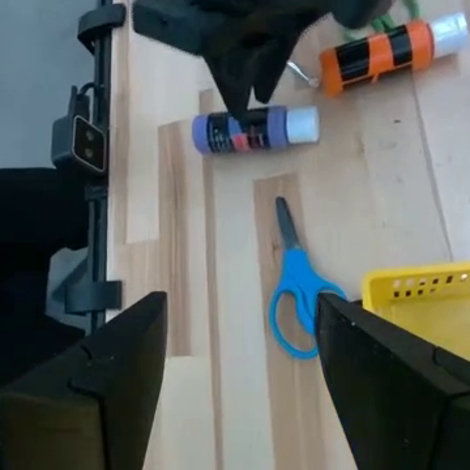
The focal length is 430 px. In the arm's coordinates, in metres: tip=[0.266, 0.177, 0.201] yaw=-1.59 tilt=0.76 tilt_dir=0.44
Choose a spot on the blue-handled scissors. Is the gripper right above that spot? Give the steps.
Blue-handled scissors: at (294, 290)
Going straight down, the gripper lands at: (334, 348)
Error right in the picture ~ -0.024 m
Error up in the picture ~ 0.041 m
Picture right, in the arm's axes = (cos(yaw), sin(yaw)) = (cos(-1.59), sin(-1.59)) = (-0.019, -1.000)
Picture up, in the arm's axes = (-sin(yaw), cos(yaw)) = (1.000, -0.019)
Move = error right * picture right + error up * picture up = -0.024 * (-0.019, -1.000) + 0.041 * (1.000, -0.019) = (0.041, 0.023) m
Goal = tip + move = (0.266, 0.177) + (0.041, 0.023) = (0.307, 0.200) m
Length of the move = sqrt(0.041**2 + 0.023**2) = 0.047 m
Lined up (within 0.02 m)? 0.047 >= 0.02, so no
